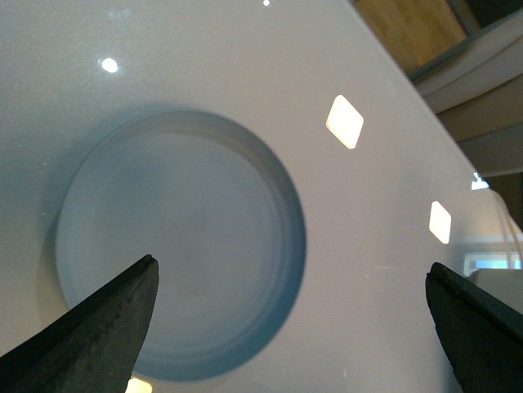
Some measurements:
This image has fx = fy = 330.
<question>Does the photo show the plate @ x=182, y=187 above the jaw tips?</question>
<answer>Yes</answer>
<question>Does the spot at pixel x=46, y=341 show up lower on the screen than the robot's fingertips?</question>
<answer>Yes</answer>
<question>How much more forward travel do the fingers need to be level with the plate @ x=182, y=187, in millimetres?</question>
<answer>Approx. 162 mm</answer>
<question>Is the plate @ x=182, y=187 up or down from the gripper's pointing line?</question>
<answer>Down</answer>
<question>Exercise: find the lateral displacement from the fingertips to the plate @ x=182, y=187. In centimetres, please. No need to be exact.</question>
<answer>7 cm left</answer>
